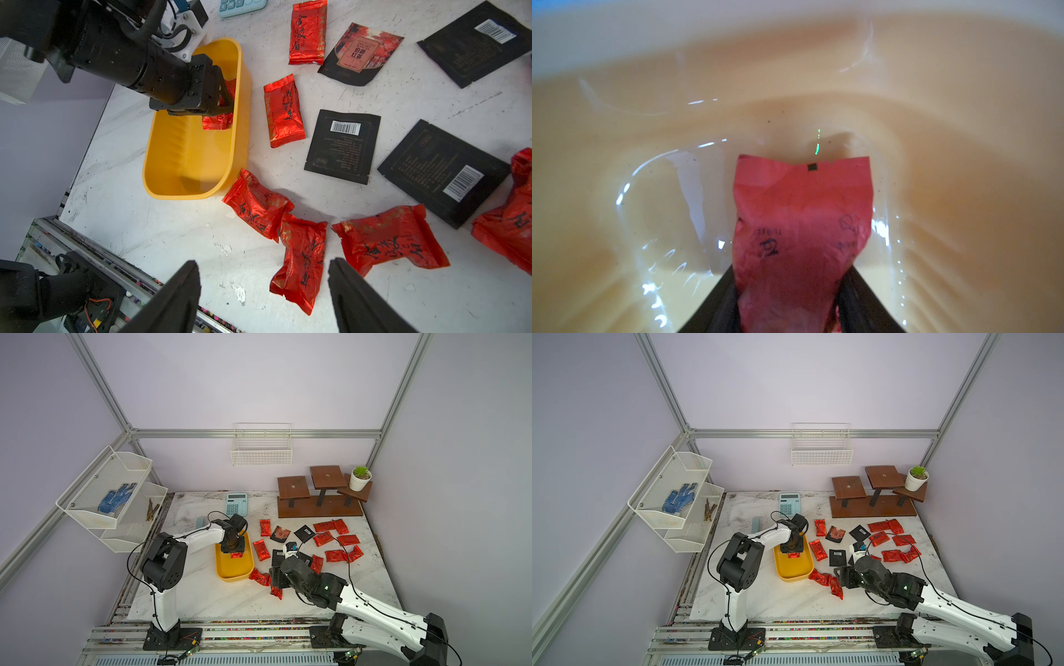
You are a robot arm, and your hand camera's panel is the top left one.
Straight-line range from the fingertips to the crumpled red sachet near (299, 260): 127mm.
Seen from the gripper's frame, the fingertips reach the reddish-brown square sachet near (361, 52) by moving 141mm to the right, 101mm up and 247mm forward.
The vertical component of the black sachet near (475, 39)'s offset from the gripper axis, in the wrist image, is 111mm up.
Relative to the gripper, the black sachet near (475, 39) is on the right.
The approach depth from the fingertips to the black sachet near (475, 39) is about 200mm.
